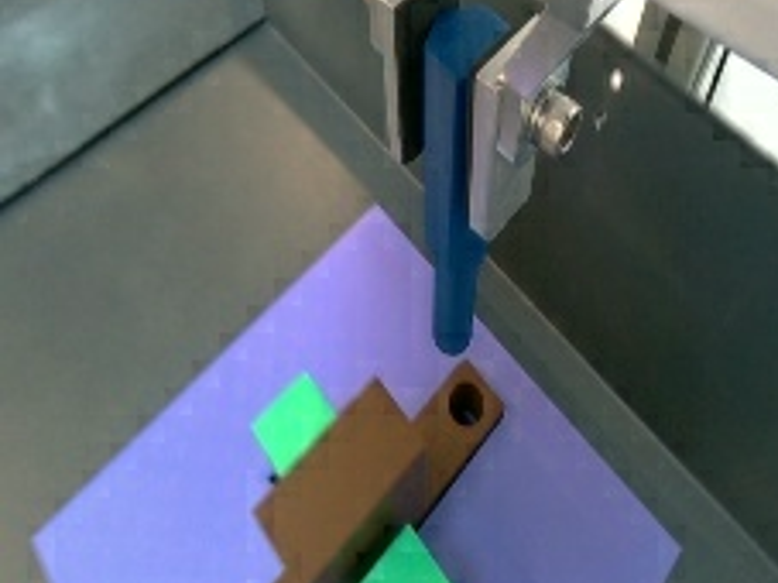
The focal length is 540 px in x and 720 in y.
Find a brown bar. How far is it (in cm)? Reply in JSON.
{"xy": [347, 543], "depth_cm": 19.2}
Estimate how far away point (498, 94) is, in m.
0.115
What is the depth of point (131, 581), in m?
0.255
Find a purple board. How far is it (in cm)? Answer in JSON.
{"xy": [580, 564], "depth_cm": 26.2}
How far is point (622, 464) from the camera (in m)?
0.338
